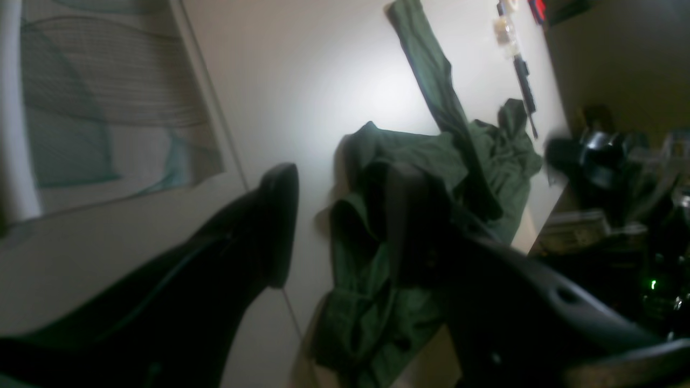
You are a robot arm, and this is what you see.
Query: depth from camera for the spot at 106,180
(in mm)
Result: Around 157 millimeters
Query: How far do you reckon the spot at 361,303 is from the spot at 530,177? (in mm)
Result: Around 528 millimeters
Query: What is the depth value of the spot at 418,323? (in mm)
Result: Around 295 millimeters
